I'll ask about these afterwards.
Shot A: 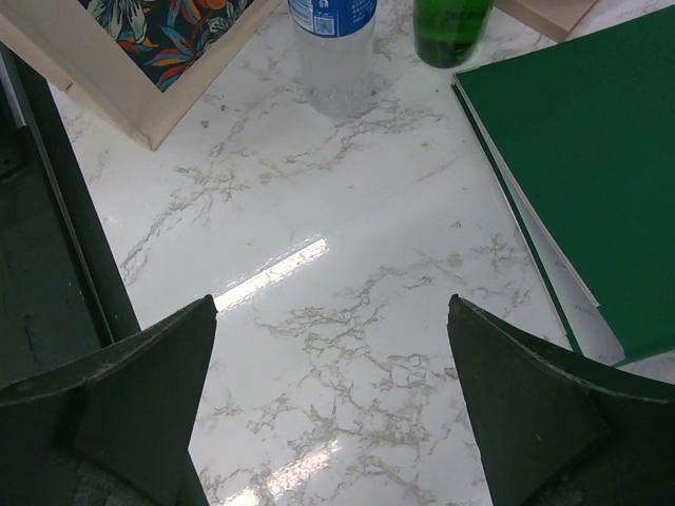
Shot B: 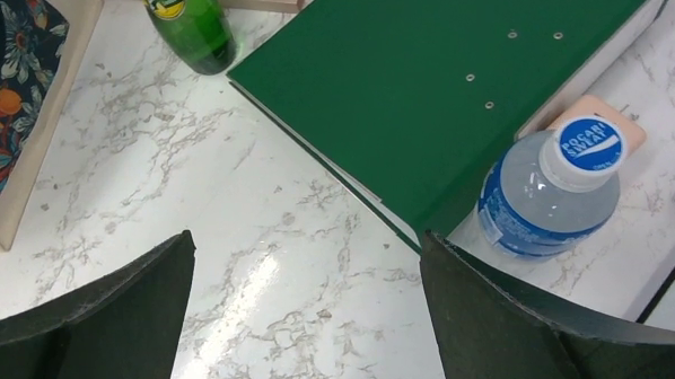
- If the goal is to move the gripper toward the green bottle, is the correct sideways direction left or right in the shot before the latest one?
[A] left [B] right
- B
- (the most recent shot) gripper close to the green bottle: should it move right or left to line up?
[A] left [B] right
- A
